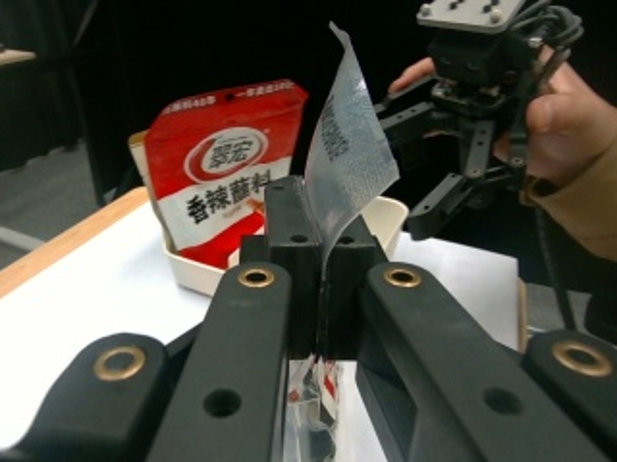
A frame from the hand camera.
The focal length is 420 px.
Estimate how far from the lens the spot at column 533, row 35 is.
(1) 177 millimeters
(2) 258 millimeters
(2)
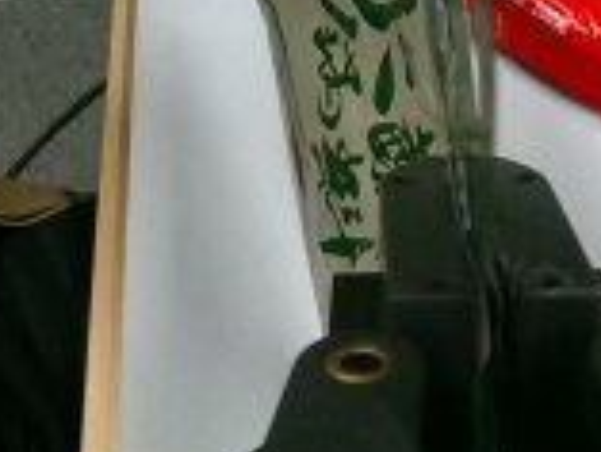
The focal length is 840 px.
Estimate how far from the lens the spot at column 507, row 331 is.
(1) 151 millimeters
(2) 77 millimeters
(2)
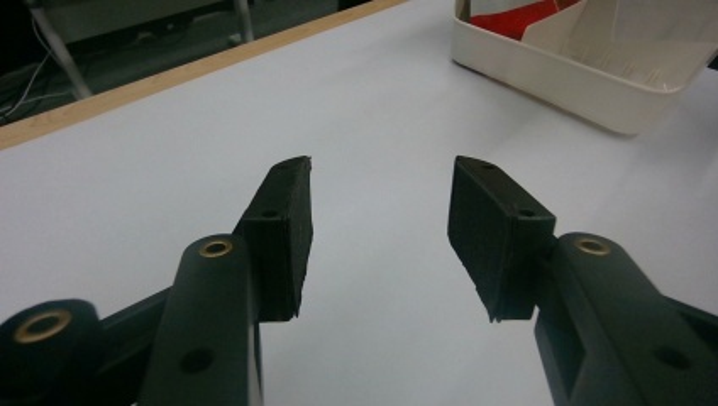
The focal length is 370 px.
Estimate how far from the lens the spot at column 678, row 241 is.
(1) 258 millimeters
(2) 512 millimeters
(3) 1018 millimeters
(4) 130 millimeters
(1)
